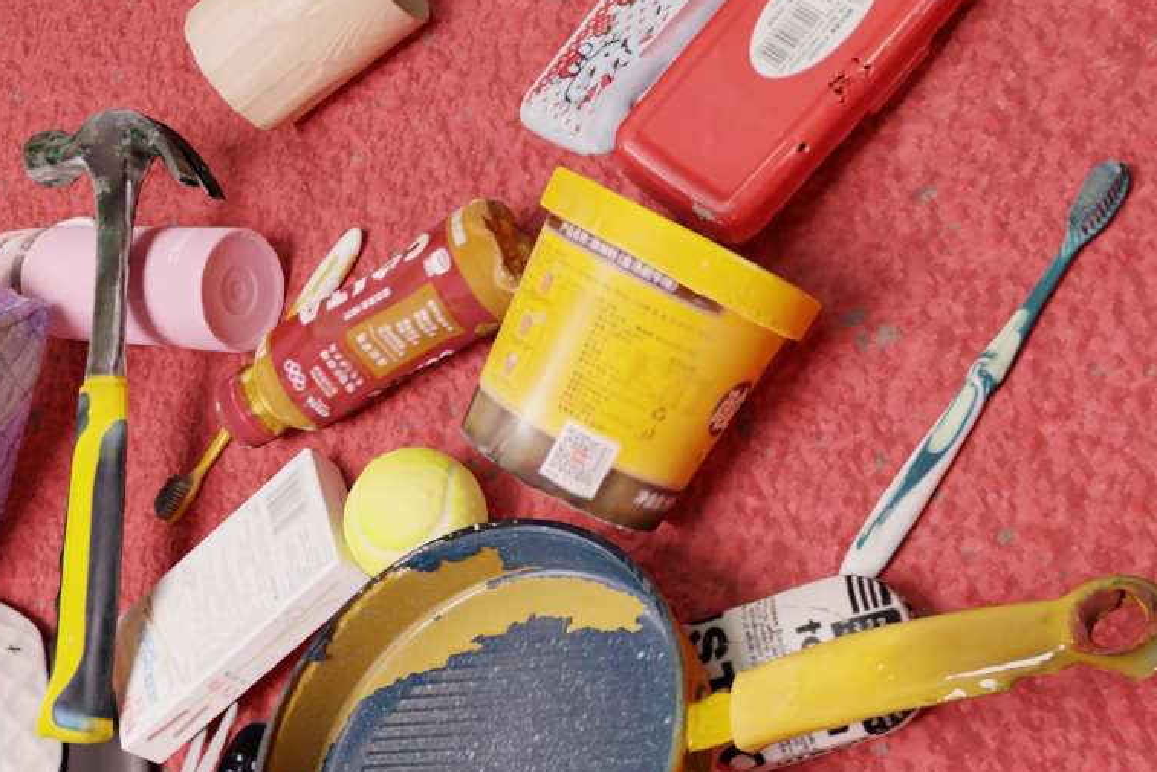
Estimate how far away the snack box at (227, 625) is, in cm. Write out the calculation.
Endpoints: (120, 703), (346, 496)
Physical size ≈ 15.3 cm
Size in pixels = √((346 - 120)² + (703 - 496)²) = 306 px
Focal length ≈ 1400 px
Distance = focal length · physical size / size in pixels = 1400 · 15.3 / 306 = 70.0 cm
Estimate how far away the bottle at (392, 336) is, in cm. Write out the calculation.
Endpoints: (226, 432), (532, 239)
Physical size ≈ 17.6 cm
Size in pixels = √((532 - 226)² + (432 - 239)²) = 362 px
Distance = focal length · physical size / size in pixels = 1400 · 17.6 / 362 = 68.1 cm
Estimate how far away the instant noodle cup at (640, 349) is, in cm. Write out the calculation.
Endpoints: (691, 231), (557, 499)
Physical size ≈ 12.2 cm
Size in pixels = √((691 - 557)² + (499 - 231)²) = 300 px
Distance = focal length · physical size / size in pixels = 1400 · 12.2 / 300 = 56.9 cm
